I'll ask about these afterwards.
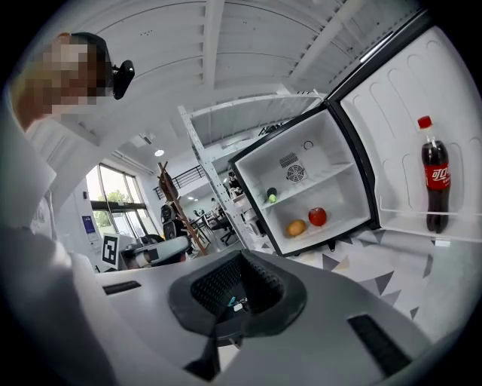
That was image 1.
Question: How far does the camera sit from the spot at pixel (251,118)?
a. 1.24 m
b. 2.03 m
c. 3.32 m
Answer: a. 1.24 m

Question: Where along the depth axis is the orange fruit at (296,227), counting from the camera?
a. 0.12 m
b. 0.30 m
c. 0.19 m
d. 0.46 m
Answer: d. 0.46 m

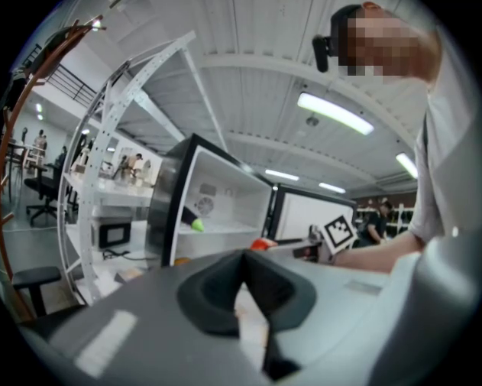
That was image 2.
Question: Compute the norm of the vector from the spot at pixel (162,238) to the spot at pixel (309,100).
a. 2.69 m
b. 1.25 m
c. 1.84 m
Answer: c. 1.84 m

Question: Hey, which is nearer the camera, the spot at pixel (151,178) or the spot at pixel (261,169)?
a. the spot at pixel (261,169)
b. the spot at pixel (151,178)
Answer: b. the spot at pixel (151,178)

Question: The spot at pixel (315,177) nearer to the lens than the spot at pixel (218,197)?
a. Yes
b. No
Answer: b. No

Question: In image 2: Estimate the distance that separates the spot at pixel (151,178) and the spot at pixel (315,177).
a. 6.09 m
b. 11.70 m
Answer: a. 6.09 m

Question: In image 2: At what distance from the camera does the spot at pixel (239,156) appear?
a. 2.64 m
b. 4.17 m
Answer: b. 4.17 m

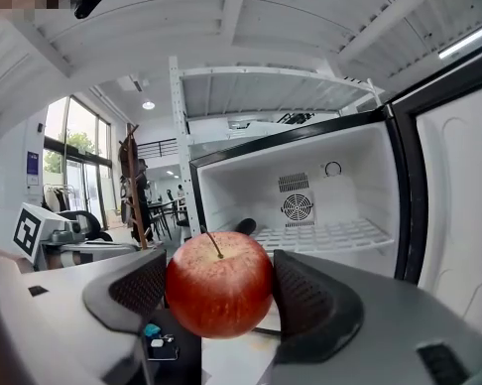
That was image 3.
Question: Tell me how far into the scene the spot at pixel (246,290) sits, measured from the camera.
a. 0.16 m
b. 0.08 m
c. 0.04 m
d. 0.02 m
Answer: b. 0.08 m

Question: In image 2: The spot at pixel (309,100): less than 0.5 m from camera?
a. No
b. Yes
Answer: a. No

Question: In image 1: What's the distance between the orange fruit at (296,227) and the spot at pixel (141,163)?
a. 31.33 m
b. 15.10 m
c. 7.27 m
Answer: c. 7.27 m

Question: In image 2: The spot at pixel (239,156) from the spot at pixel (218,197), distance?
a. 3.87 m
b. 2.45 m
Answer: a. 3.87 m

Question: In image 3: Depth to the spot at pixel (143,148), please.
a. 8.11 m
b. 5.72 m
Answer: b. 5.72 m

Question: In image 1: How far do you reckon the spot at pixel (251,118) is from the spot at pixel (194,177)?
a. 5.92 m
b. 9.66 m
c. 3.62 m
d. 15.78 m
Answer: a. 5.92 m

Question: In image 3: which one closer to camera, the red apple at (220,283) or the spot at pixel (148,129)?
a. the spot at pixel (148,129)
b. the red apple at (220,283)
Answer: b. the red apple at (220,283)

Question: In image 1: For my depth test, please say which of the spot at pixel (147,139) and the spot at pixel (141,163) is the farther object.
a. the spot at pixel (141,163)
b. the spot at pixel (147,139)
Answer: a. the spot at pixel (141,163)

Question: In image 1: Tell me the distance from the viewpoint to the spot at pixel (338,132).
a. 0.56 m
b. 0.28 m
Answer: b. 0.28 m

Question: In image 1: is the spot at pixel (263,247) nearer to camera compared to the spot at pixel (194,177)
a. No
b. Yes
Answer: b. Yes

